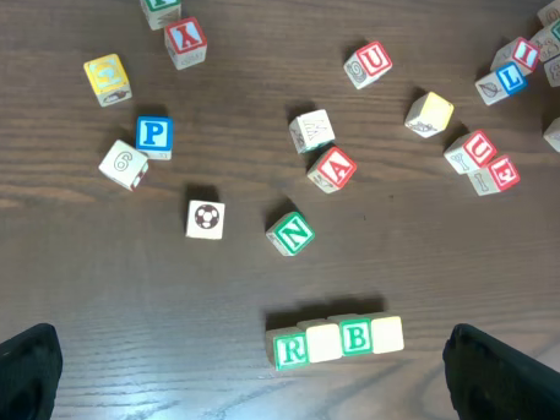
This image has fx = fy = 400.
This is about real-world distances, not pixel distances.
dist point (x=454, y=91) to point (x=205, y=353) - 0.38 meters
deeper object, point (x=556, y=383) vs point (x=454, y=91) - Point (x=454, y=91)
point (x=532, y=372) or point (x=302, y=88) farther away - Point (x=302, y=88)
